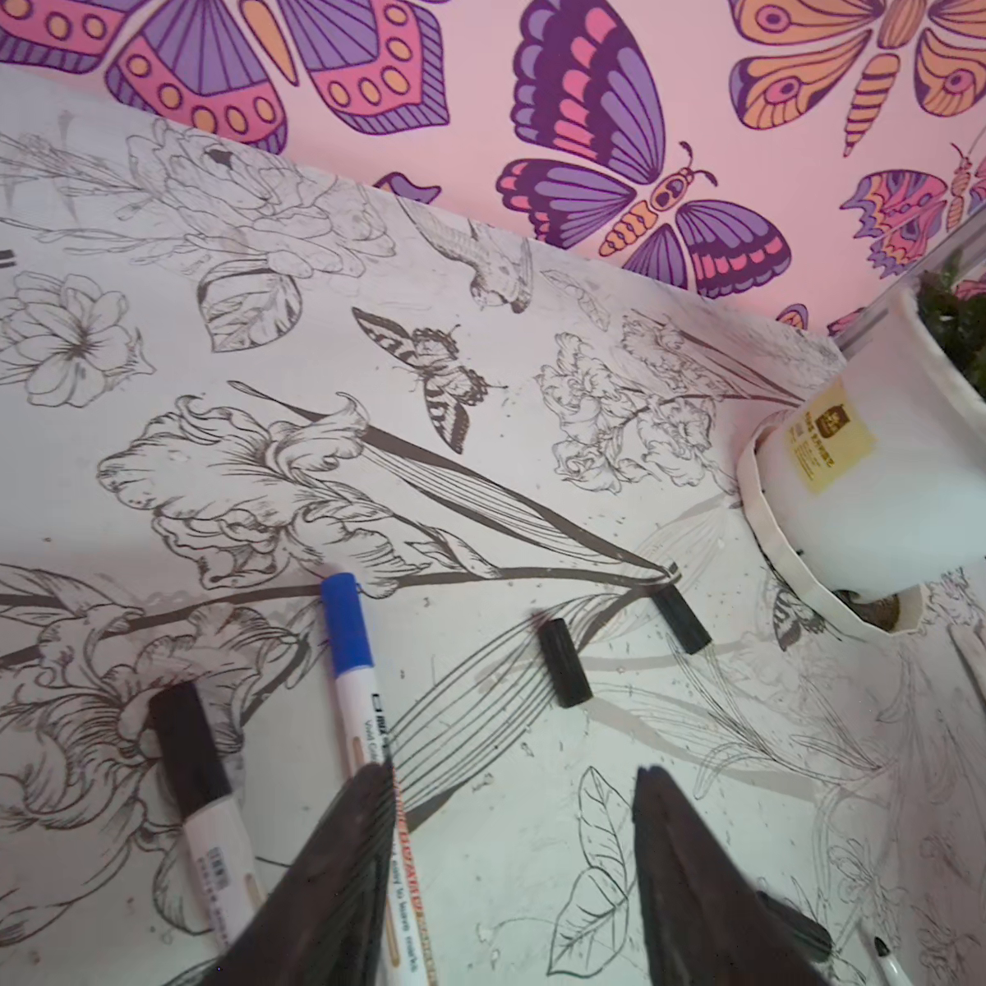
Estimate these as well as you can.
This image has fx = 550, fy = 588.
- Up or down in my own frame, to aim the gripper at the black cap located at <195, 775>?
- Down.
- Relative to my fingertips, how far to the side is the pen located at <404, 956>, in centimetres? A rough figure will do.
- Left 3 centimetres.
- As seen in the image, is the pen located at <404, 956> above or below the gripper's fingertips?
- Below.
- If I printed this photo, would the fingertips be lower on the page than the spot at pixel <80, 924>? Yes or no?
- No.
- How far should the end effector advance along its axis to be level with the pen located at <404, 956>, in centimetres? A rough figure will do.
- 2 centimetres.
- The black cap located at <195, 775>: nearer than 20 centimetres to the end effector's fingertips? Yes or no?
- Yes.
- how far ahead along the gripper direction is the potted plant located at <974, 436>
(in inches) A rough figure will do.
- 8 inches.
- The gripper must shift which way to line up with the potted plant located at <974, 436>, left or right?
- Right.
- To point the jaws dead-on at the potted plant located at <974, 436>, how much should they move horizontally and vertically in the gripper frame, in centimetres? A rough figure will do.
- Right 24 centimetres / down 2 centimetres.
